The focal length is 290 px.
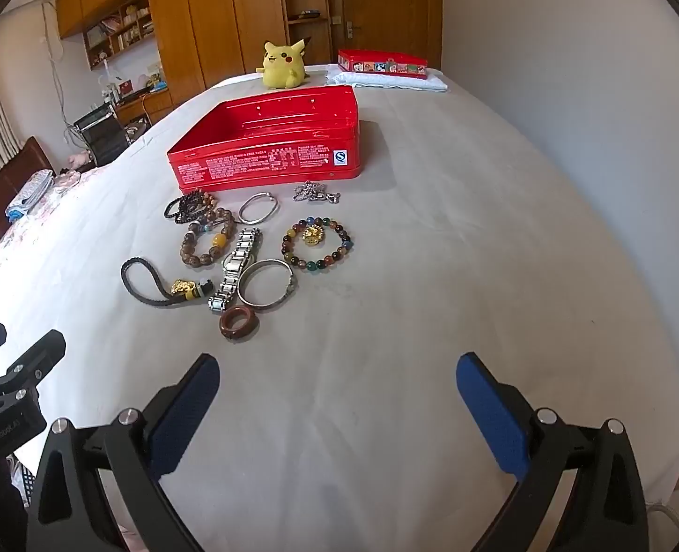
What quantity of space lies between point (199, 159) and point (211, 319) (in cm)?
21.4

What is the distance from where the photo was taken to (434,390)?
0.17 meters

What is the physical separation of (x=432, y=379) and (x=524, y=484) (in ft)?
0.45

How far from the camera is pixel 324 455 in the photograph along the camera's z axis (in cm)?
14.7

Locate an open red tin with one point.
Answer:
(268,158)

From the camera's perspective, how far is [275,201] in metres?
0.32

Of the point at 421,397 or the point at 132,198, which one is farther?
the point at 132,198

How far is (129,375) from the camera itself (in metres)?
0.18

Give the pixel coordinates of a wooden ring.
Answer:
[238, 324]

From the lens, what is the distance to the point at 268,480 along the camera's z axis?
13.6 centimetres

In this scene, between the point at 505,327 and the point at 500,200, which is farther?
the point at 500,200

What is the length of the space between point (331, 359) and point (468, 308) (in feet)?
0.37

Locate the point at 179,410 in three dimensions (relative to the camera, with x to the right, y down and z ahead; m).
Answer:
(-0.049, 0.041, 0.072)

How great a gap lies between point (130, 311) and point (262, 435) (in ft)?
0.59

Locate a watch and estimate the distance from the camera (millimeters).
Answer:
[237,265], 243 millimeters

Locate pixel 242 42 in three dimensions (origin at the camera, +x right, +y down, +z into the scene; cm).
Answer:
(-73.5, -178.5, 156.8)

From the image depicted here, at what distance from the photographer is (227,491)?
12.9cm

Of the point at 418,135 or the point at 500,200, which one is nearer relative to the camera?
the point at 500,200

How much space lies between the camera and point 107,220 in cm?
34.0

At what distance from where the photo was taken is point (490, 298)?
0.700 feet
